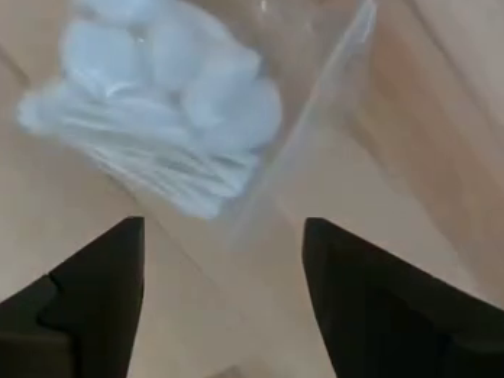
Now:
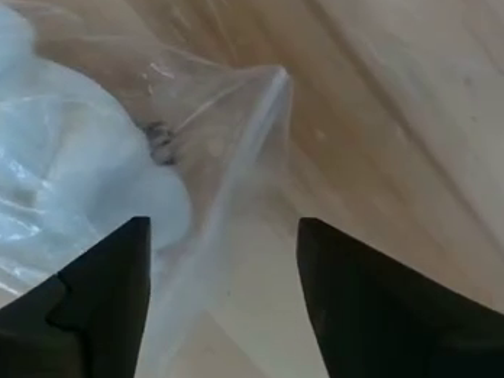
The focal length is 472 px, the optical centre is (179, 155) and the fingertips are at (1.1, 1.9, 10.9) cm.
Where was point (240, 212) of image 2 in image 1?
[320, 120]
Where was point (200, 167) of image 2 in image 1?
[293, 81]
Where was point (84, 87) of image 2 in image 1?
[208, 21]
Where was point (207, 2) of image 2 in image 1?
out of view
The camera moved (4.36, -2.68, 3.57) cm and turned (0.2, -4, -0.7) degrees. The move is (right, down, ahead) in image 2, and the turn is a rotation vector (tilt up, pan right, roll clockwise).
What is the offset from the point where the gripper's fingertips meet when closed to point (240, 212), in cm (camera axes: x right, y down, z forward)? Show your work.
In image 1: (320, 120)
Lens distortion: small
Without the rotation = (320, 120) rotated by (-0.2, 4, 0.7) degrees = (357, 123)
Shift in x = 357 - 240 = 117 px
Pixels from centre = 357 - 179 = 178 px
Depth = (focal length * move right - pixels from centre * move ahead) / shift = (472 * 4.36 - 178 * 3.57) / 117 = (2057.92 - 635.46) / 117 = 1422.46 / 117 = 12.2 cm
Right of the camera = (x - centre x) * depth / focal length = (240 - 179) * 12.2 / 472 = 1.6 cm
Down from the camera = (y - centre y) * depth / focal length = (212 - 155) * 12.2 / 472 = 1.5 cm
From the fingertips = (right, down, depth) - fingertips = (1.6, 1.5, 12.2) - (1.1, 1.9, 10.9) = (0.5, -0.4, 1.3) cm
If I closed now, would that point be between the fingertips? maybe
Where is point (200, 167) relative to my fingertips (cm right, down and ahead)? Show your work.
In image 1: (293, 81)
Lens distortion: small
Without the rotation = (293, 81) rotated by (-0.2, 4, 0.7) degrees = (329, 83)
Shift in x = 329 - 200 = 129 px
Pixels from centre = 329 - 179 = 150 px
Depth = (focal length * move right - pixels from centre * move ahead) / shift = (472 * 4.36 - 150 * 3.57) / 129 = (2057.92 - 535.5) / 129 = 1522.42 / 129 = 11.8 cm
Right of the camera = (x - centre x) * depth / focal length = (200 - 179) * 11.8 / 472 = 0.5 cm
Down from the camera = (y - centre y) * depth / focal length = (167 - 155) * 11.8 / 472 = 0.3 cm
From the fingertips = (right, down, depth) - fingertips = (0.5, 0.3, 11.8) - (1.1, 1.9, 10.9) = (-0.6, -1.6, 0.9) cm
If I closed now, would that point be between the fingertips? maybe
